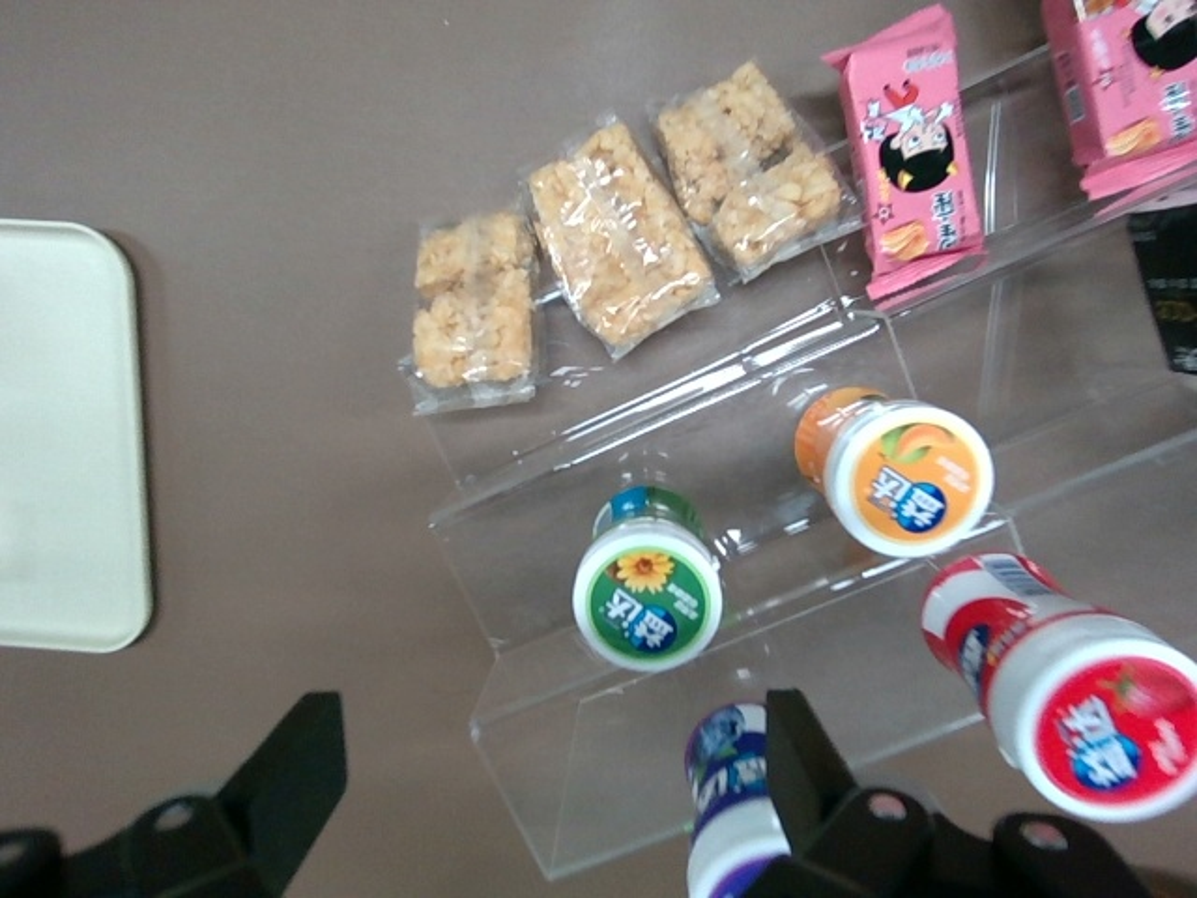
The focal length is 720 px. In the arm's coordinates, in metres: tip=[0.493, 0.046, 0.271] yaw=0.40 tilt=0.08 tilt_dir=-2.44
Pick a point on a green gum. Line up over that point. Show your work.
Green gum: pixel (649, 592)
Where the gripper would land: (605, 551)
Gap right in the picture ~ 0.015 m
Gap up in the picture ~ -0.015 m
Picture right, in the arm's axes = (cos(yaw), sin(yaw)) = (cos(0.40), sin(0.40)) = (0.921, 0.389)
Picture up, in the arm's axes = (-sin(yaw), cos(yaw)) = (-0.389, 0.921)
Move = gap right * picture right + gap up * picture up = 0.015 * (0.921, 0.389) + (-0.015) * (-0.389, 0.921) = (0.020, -0.008) m
Target = tip + move = (0.493, 0.046) + (0.020, -0.008) = (0.513, 0.038) m
Distance to move = sqrt(0.020**2 + (-0.008)**2) = 0.022 m
Lined up before moving (within 0.02 m)? 0.022 >= 0.02, so no
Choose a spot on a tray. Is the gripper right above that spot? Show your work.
Tray: pixel (66, 431)
Where the gripper would land: (605, 551)
Gap right in the picture ~ -0.350 m
Gap up in the picture ~ 0.027 m
Picture right, in the arm's axes = (cos(yaw), sin(yaw)) = (cos(0.40), sin(0.40)) = (0.921, 0.389)
Picture up, in the arm's axes = (-sin(yaw), cos(yaw)) = (-0.389, 0.921)
Move = gap right * picture right + gap up * picture up = -0.350 * (0.921, 0.389) + 0.027 * (-0.389, 0.921) = (-0.333, -0.111) m
Target = tip + move = (0.493, 0.046) + (-0.333, -0.111) = (0.160, -0.065) m
Distance to move = sqrt((-0.333)**2 + (-0.111)**2) = 0.351 m
Lined up (within 0.02 m)? 0.351 >= 0.02, so no
